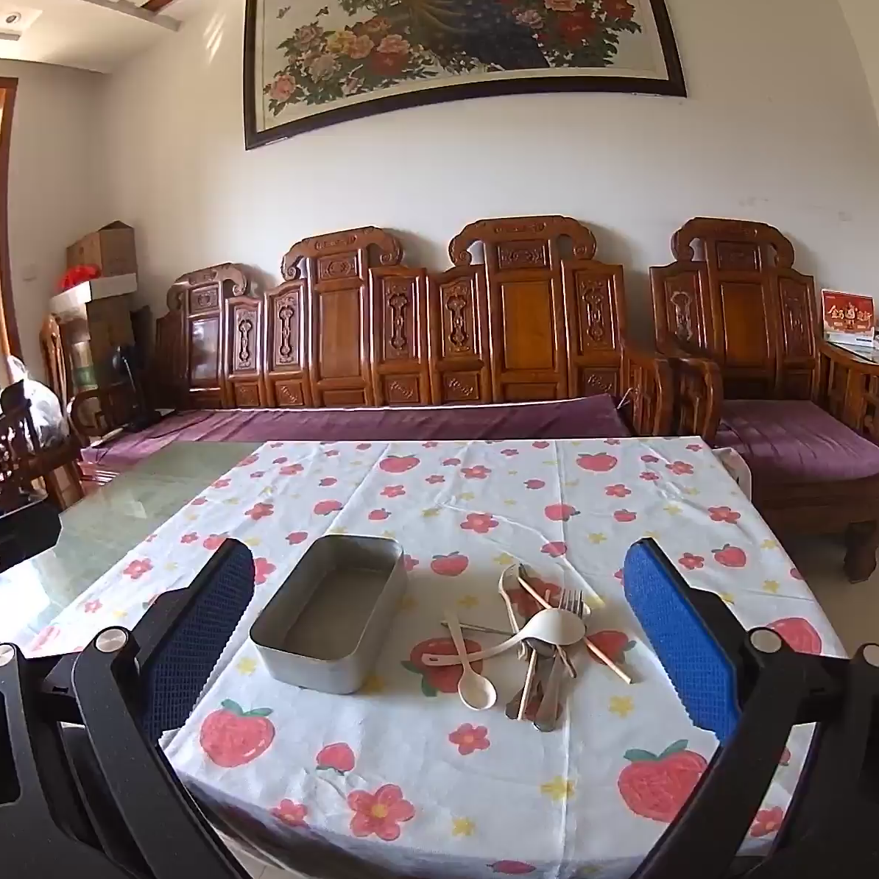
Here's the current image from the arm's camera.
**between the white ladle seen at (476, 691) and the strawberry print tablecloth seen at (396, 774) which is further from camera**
The white ladle.

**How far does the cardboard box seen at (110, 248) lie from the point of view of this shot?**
Around 173.5 centimeters.

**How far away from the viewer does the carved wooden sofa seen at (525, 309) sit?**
Around 152.8 centimeters.

